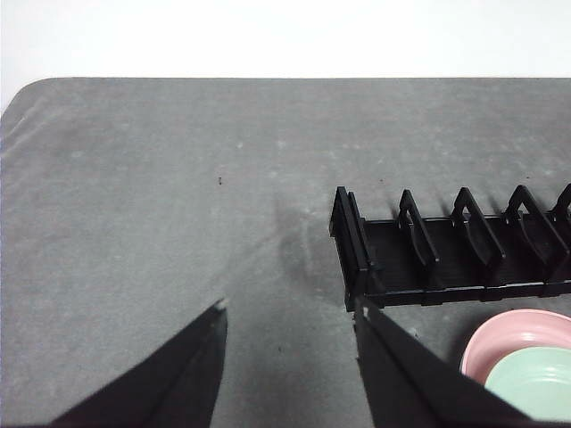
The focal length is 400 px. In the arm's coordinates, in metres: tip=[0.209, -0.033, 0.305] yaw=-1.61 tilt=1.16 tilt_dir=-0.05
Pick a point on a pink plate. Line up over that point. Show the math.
Pink plate: pixel (500, 334)
Going straight down, the gripper lands: below the picture
Offset right in the picture ~ 0.220 m
Offset up in the picture ~ 0.147 m
Picture right, in the arm's axes = (cos(yaw), sin(yaw)) = (cos(-1.61), sin(-1.61)) = (-0.039, -0.999)
Picture up, in the arm's axes = (-sin(yaw), cos(yaw)) = (0.999, -0.039)
Move = offset right * picture right + offset up * picture up = 0.220 * (-0.039, -0.999) + 0.147 * (0.999, -0.039) = (0.138, -0.226) m
Goal = tip + move = (0.209, -0.033) + (0.138, -0.226) = (0.347, -0.259) m
Length of the move = sqrt(0.138**2 + (-0.226)**2) = 0.265 m
Lined up already (within 0.02 m)? 0.265 >= 0.02, so no
